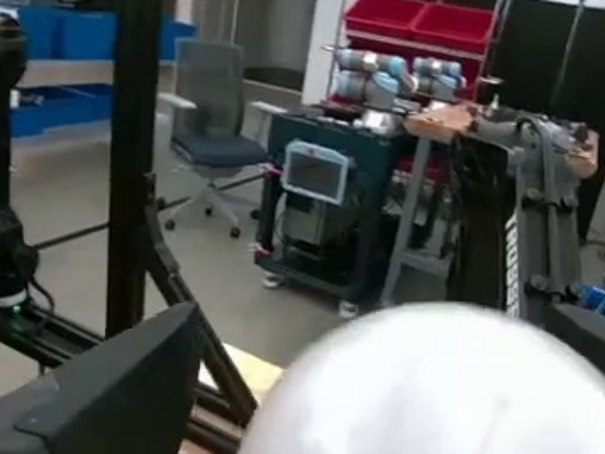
depth reading for the lightbulb located at (449, 422): 6.7 centimetres
closest between point (424, 207) and point (431, 453): point (431, 453)
spatial distance the lightbulb located at (449, 422) to point (395, 424): 0.7 centimetres
